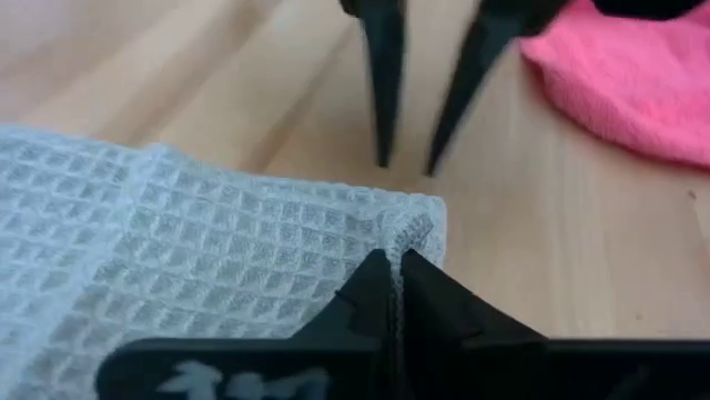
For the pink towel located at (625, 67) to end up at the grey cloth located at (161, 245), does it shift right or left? left
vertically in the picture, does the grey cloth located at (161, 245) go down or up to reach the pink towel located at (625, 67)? up
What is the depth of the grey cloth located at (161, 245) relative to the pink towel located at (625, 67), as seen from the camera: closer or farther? closer
